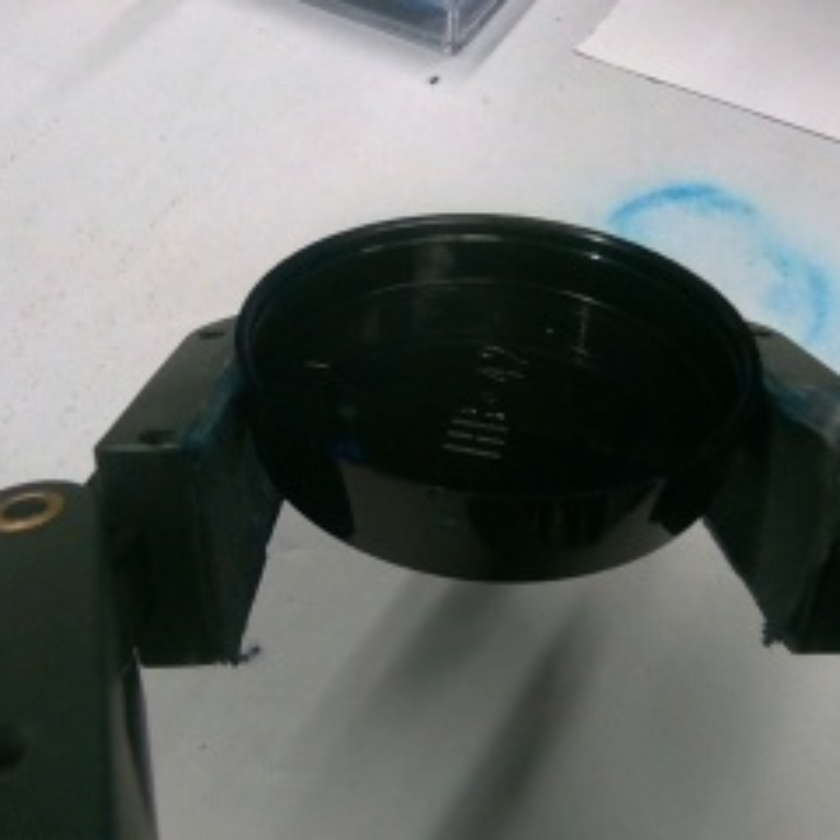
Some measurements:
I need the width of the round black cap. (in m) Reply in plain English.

roughly 0.058 m

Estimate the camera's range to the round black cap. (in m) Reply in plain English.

It's roughly 0.099 m from the lens.

